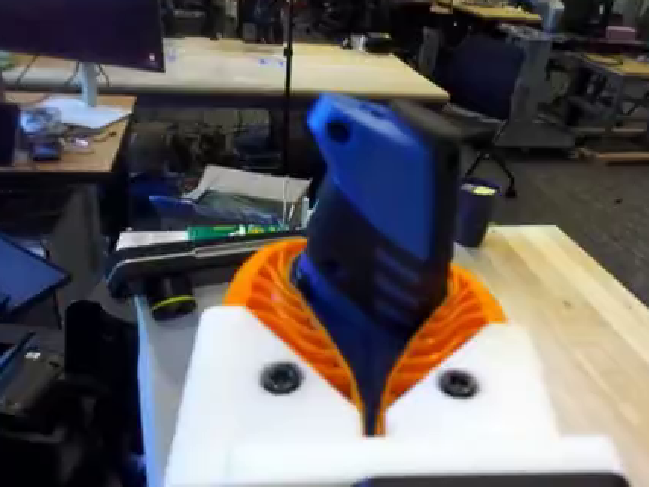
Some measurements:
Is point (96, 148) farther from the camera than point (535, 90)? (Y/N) N
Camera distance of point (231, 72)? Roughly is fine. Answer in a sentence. The distance from the camera to point (231, 72) is 2.3 meters.
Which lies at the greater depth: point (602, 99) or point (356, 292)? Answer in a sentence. In this photo, of point (602, 99) and point (356, 292), the more distant one is point (602, 99).
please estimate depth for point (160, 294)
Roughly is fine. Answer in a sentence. Measured from the camera, point (160, 294) is 0.3 meters away.
